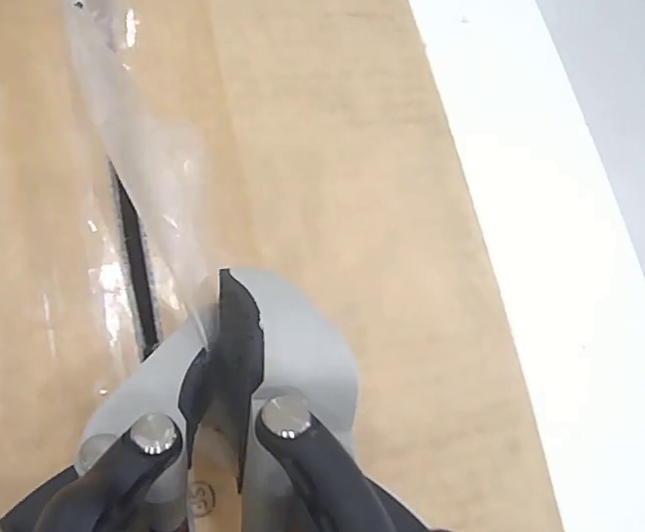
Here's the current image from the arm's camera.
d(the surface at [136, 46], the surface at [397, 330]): 5.1 in
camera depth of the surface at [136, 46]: 6.2 in
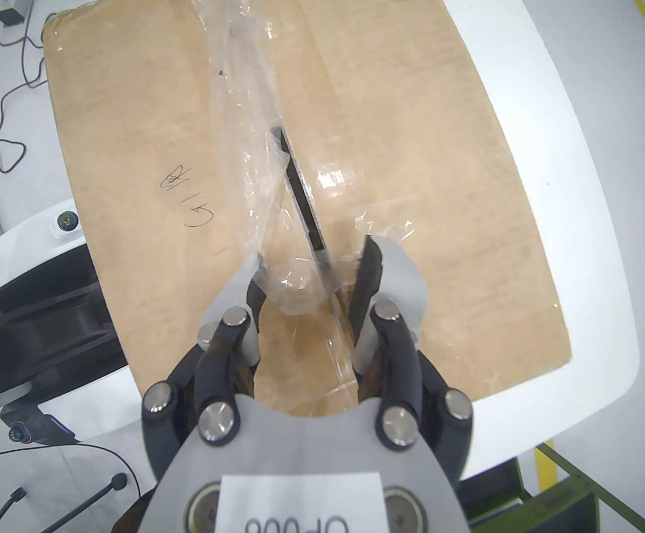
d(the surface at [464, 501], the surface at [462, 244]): 49.0 in
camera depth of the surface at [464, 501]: 32.4 in
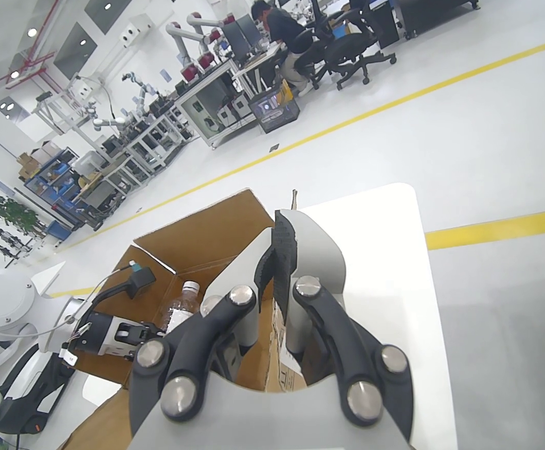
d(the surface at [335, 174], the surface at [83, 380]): 99.2 in
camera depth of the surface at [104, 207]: 204.3 in
